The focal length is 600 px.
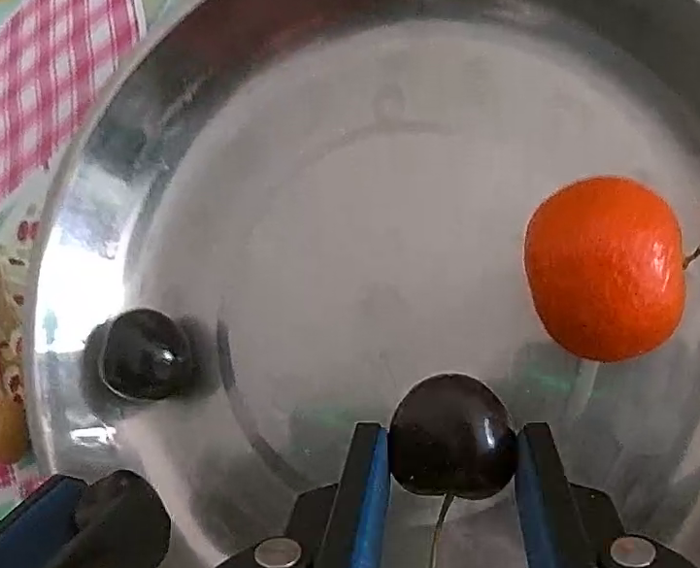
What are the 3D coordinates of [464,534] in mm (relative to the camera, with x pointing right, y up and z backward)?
(28, -65, -144)

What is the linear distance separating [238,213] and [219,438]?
0.070 metres

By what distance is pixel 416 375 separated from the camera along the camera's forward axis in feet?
0.514

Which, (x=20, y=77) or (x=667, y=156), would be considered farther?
(x=20, y=77)

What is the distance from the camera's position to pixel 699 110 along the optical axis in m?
0.124

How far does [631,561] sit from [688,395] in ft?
0.230

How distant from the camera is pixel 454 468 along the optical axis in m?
0.112

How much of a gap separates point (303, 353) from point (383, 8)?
108 mm

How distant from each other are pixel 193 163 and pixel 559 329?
0.133m

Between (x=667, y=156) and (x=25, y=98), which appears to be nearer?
(x=667, y=156)

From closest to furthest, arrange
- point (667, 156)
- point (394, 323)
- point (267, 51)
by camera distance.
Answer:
point (667, 156) → point (394, 323) → point (267, 51)

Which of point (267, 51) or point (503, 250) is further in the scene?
point (267, 51)

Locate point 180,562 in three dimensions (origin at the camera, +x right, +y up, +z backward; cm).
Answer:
(-5.5, -8.4, -16.4)

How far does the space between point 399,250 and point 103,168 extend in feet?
0.340

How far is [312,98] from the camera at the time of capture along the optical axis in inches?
7.20

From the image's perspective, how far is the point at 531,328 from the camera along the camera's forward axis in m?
0.146

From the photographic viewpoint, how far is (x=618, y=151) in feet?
0.465

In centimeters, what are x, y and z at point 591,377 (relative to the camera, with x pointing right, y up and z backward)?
(5.9, -2.3, -13.7)

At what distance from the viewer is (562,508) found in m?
0.087

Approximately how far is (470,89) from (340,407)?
97mm

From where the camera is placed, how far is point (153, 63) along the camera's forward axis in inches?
7.00

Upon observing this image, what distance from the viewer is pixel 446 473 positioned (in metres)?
0.113

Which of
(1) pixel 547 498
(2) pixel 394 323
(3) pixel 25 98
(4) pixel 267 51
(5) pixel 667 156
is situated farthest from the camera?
(3) pixel 25 98
